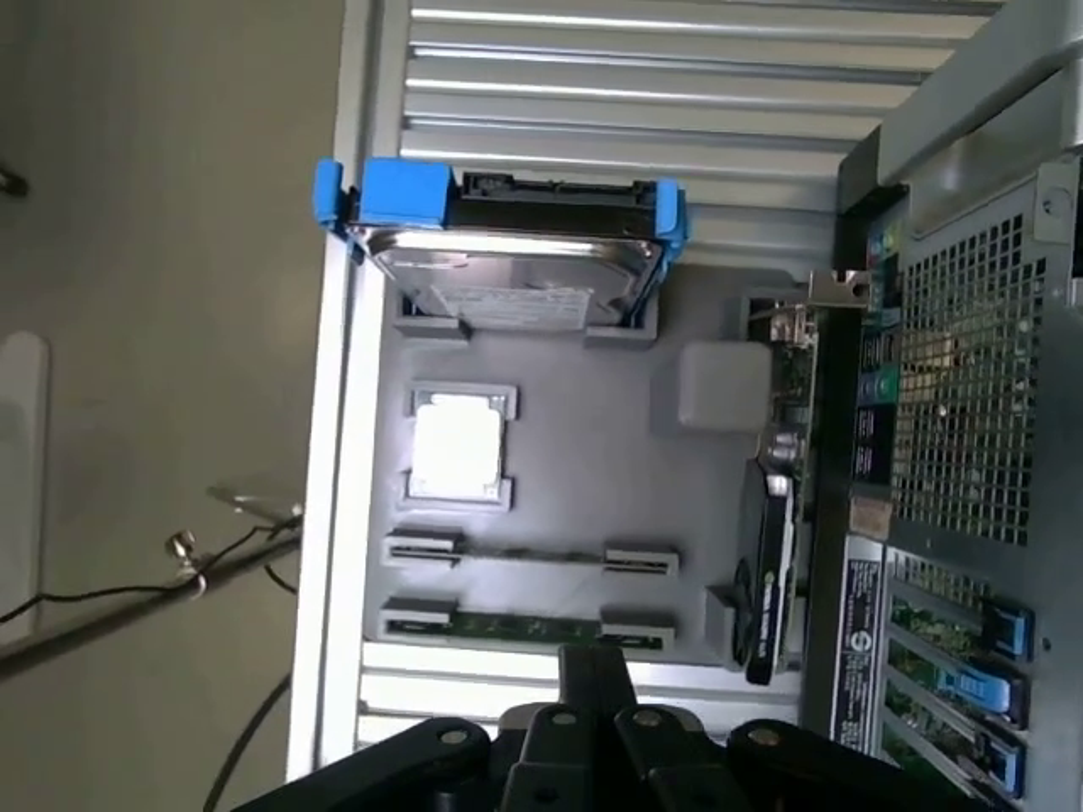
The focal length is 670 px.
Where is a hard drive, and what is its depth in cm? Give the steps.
Pixel: (494, 252)
Edge pixels: (341, 236), (671, 263)
Apparent size = √((671 − 341)² + (263 − 236)²) = 331 px
Real size ≈ 11.2 cm
Depth = focal length × real size ÷ apparent size = 670 × 11.2 ÷ 331 = 22.7 cm
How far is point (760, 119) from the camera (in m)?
0.359
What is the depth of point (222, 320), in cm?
121.4
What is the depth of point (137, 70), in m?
1.252
